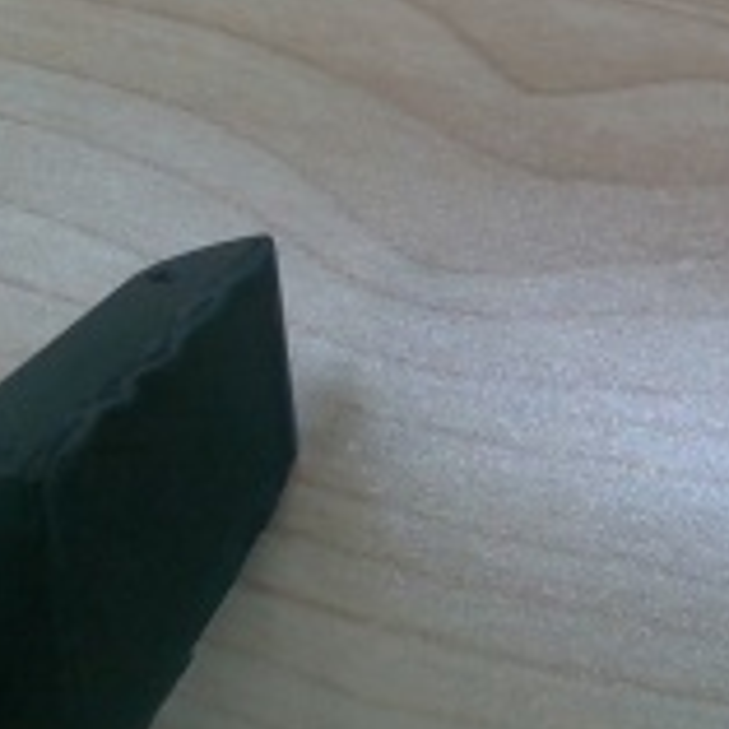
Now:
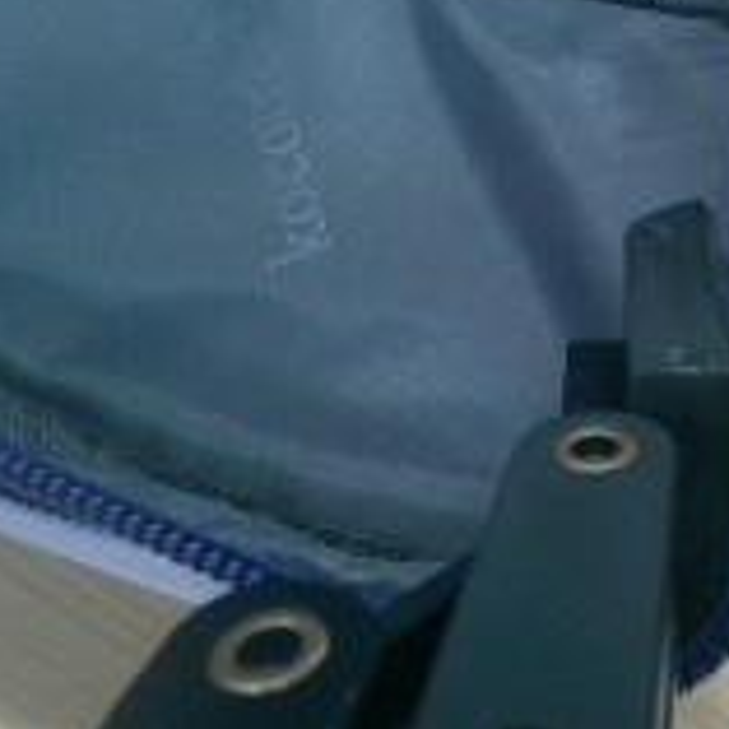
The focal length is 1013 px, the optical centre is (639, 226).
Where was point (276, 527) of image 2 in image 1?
out of view
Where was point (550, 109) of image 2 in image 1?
out of view
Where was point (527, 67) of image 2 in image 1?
out of view
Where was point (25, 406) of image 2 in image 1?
out of view
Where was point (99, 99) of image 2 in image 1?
out of view
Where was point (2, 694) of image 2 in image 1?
out of view
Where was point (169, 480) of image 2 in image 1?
out of view
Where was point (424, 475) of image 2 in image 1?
out of view
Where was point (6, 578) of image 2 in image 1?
out of view
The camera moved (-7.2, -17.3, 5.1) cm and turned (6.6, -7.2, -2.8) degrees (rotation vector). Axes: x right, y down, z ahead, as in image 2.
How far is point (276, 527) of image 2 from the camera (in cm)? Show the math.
Match in image 1: out of view, so can't triangulate
Depth by eye ≈ 9.6 cm
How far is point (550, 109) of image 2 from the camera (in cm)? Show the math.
Match in image 1: out of view, so can't triangulate
Depth by eye ≈ 12.1 cm
